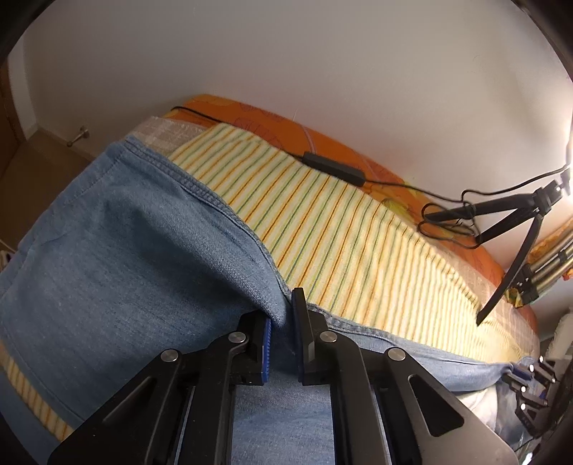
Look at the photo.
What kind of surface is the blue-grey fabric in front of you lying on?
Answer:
A striped cloth
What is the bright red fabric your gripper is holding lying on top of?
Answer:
The fabric is blue-grey, not red; it's on a striped cloth.
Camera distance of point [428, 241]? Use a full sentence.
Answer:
From the viewpoint of this photo, point [428, 241] is 22.8 centimetres away.
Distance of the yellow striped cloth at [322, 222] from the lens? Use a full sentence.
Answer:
The camera sees the yellow striped cloth at [322, 222] at a depth of 18.8 centimetres.
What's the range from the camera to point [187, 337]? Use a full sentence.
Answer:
The distance from the camera to point [187, 337] comes out to 10.4 centimetres.
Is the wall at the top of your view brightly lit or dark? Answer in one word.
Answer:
Bright
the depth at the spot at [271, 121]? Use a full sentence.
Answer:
In this image, the depth of the spot at [271, 121] is roughly 27.1 centimetres.
